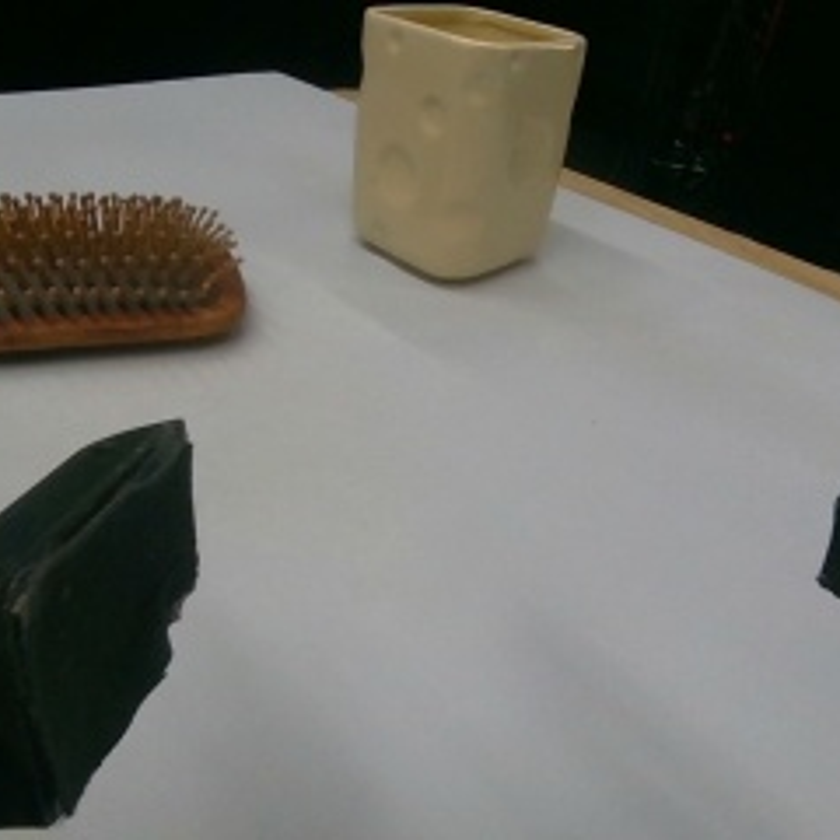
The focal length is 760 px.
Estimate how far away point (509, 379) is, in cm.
30.9
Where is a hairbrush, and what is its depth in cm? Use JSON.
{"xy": [29, 278], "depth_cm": 27.4}
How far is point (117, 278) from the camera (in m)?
0.283
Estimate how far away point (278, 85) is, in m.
0.647
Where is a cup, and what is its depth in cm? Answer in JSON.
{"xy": [460, 138], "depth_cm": 32.4}
